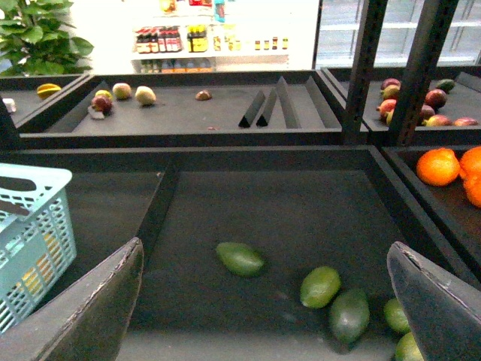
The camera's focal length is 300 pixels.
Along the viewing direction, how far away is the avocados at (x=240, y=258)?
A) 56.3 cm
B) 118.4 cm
A)
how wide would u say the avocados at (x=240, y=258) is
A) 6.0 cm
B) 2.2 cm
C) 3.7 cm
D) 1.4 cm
A)
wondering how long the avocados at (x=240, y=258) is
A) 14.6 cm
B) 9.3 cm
B)
